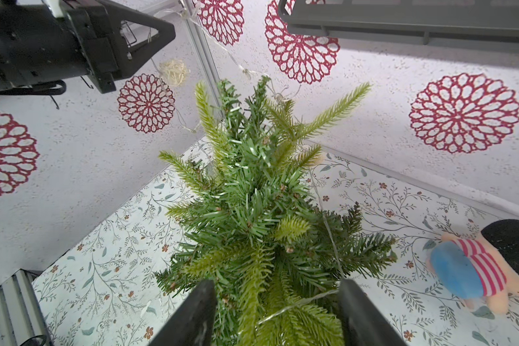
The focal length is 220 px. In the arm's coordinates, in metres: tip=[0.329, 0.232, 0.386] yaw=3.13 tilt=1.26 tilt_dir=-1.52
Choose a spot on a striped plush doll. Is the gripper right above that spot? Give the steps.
Striped plush doll: at (514, 261)
Spot straight below the gripper: below the picture
Offset right in the picture ≈ 0.316 m
Offset up in the picture ≈ 0.119 m
Picture right, in the arm's axes = (cos(yaw), sin(yaw)) = (cos(3.13), sin(3.13)) = (-1.000, 0.012)
Picture up, in the arm's axes = (-sin(yaw), cos(yaw)) = (-0.012, -1.000)
Move = offset right × picture right + offset up × picture up = 0.316 × (-1.000, 0.012) + 0.119 × (-0.012, -1.000) = (-0.317, -0.115) m
New position = tip + move = (0.329, 0.232) + (-0.317, -0.115) = (0.012, 0.117) m
Length of the move = √((-0.317)² + (-0.115)²) = 0.337 m
Lined up (within 0.02 m)? 0.337 ≥ 0.02, so no
